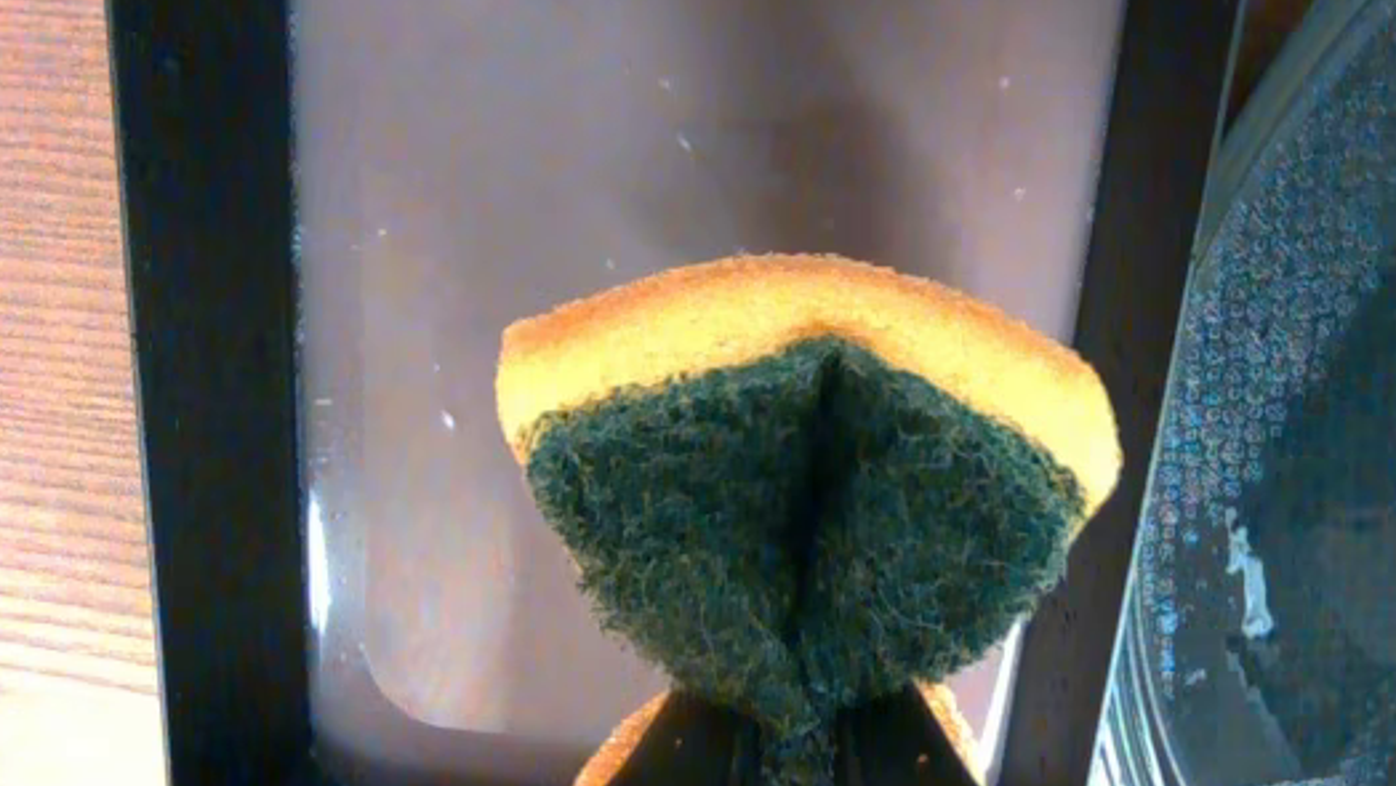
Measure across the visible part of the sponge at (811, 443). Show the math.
Actual size ≈ 4.3 cm
Opposite edges: (695, 268), (960, 668)
Size in pixels = √((960 - 695)² + (668 - 268)²) = 480 px
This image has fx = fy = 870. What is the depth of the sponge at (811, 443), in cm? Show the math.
Depth = focal length · actual size / size in pixels = 870 · 4.3 / 480 = 7.8 cm
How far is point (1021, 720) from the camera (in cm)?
20.1
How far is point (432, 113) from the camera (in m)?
0.184
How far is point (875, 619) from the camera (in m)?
0.075
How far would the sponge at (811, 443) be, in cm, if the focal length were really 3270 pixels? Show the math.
Depth = focal length · actual size / size in pixels = 3270 · 4.3 / 480 = 29.3 cm
